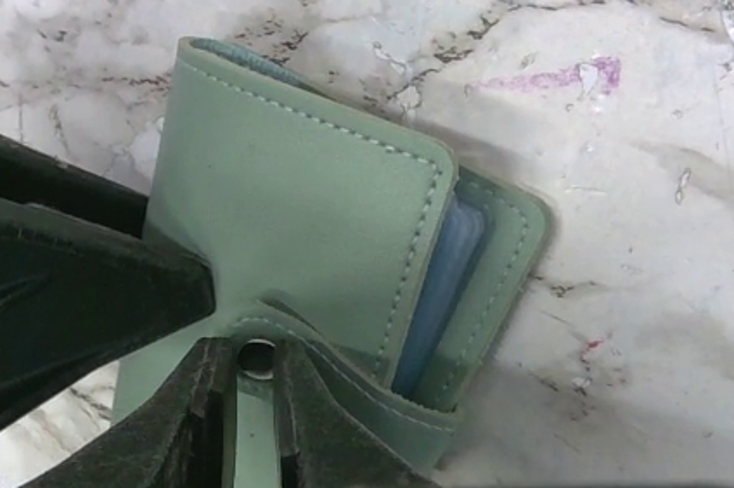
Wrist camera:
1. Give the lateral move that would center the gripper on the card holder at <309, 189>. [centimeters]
right by 1 centimeter
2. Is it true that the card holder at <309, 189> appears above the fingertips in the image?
yes
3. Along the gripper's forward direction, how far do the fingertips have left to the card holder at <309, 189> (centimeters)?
2 centimeters
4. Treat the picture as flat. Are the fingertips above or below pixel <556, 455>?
above
